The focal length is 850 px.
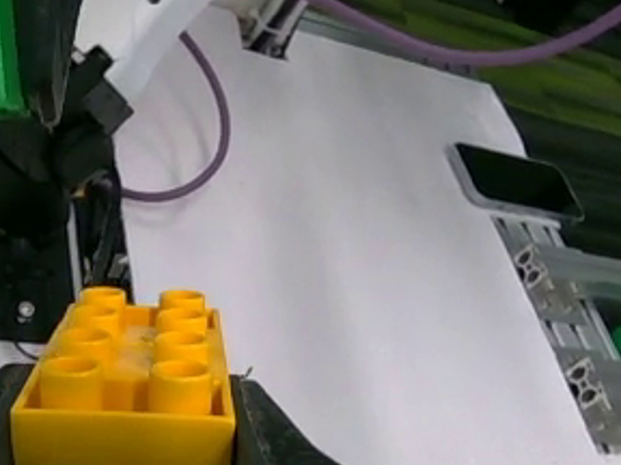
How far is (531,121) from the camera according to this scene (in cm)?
321.8

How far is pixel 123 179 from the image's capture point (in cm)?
61.7

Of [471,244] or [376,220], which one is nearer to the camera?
[376,220]

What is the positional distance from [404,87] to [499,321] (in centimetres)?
29.4

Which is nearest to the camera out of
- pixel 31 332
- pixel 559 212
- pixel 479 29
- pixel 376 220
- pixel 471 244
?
pixel 31 332

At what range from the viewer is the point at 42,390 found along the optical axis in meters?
0.121

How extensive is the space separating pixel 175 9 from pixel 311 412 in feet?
0.915

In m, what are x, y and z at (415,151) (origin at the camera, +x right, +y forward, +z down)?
(0.097, 0.851, -0.076)

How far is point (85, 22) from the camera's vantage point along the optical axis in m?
0.435

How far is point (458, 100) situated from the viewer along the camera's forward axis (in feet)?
3.166

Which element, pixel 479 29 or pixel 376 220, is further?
pixel 479 29

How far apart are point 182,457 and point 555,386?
65.1 cm

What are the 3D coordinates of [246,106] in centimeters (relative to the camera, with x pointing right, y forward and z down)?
(-5.8, 75.7, -11.0)

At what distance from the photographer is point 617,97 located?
3762 millimetres

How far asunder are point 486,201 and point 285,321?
0.308m

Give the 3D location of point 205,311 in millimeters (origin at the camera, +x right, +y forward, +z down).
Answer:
(-21, 165, 15)

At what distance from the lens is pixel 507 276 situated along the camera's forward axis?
0.793 meters

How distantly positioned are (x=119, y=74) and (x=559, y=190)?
0.602 meters

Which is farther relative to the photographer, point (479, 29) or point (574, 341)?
point (479, 29)

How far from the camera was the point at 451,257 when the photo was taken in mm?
769

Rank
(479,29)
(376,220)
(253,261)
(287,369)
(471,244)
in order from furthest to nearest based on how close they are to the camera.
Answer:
1. (479,29)
2. (471,244)
3. (376,220)
4. (253,261)
5. (287,369)

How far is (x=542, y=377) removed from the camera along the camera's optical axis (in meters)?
0.724

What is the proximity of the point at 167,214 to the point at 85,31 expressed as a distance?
20.7cm
